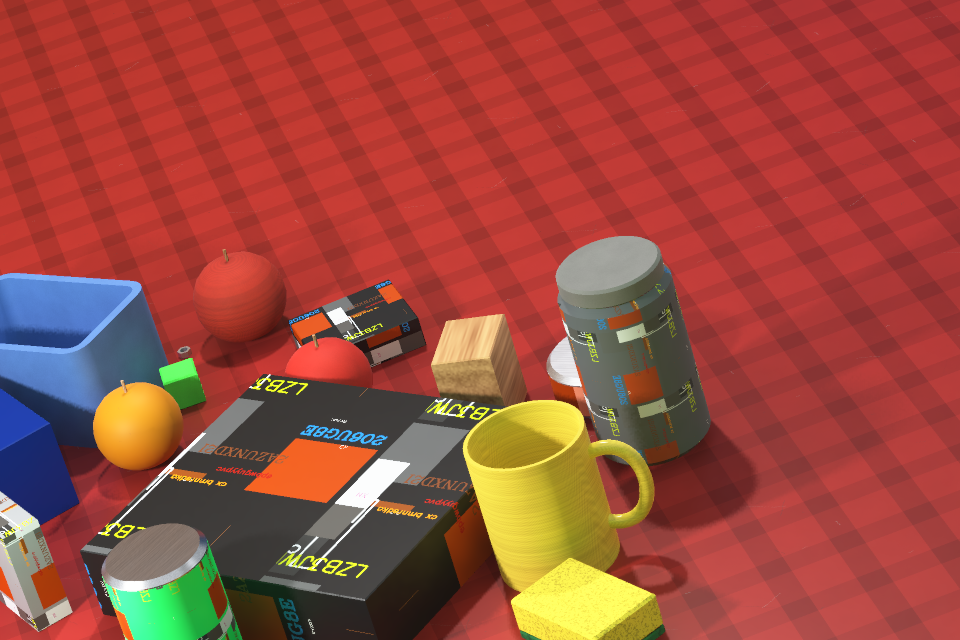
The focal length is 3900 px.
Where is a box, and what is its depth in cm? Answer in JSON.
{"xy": [323, 509], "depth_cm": 270.5}
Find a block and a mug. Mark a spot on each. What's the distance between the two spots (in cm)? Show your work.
Block: at (478, 362), depth ≈ 280.4 cm
Mug: at (547, 490), depth ≈ 260.7 cm
Gap across the image ≈ 9.5 cm
Depth gap = 280.4 - 260.7 = 19.7 cm
Total distance = √(gap across the image² + depth gap²) = √(9.5² + 19.7²) = 21.9 cm
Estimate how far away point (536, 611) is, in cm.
257.8
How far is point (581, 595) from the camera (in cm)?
257.9
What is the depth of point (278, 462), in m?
2.774
